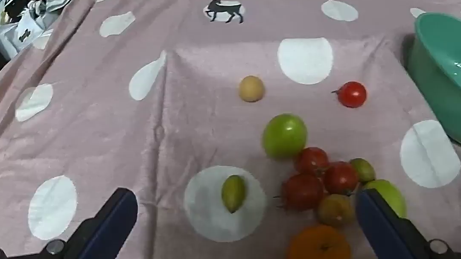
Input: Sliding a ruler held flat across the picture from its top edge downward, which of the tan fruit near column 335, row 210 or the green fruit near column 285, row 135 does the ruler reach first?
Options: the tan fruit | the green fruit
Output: the green fruit
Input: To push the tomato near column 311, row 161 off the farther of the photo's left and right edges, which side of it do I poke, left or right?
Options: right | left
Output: right
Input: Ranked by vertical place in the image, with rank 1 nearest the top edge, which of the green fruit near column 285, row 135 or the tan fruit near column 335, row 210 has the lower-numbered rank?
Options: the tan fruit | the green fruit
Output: the green fruit
